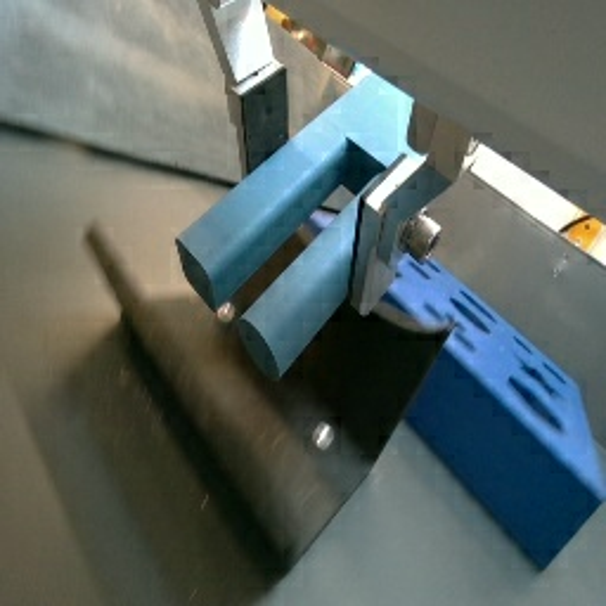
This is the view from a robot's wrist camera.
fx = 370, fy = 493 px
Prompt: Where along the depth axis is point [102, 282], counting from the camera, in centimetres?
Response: about 19.2 cm

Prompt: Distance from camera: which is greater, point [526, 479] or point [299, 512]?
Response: point [526, 479]

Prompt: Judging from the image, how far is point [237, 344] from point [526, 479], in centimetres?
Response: about 17.9 cm

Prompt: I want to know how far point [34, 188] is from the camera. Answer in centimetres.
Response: about 21.9 cm

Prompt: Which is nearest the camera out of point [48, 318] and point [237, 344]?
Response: point [48, 318]

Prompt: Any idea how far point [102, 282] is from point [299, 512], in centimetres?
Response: about 13.2 cm

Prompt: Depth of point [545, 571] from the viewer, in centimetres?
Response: about 21.7 cm

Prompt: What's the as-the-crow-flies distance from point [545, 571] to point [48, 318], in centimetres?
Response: about 28.6 cm

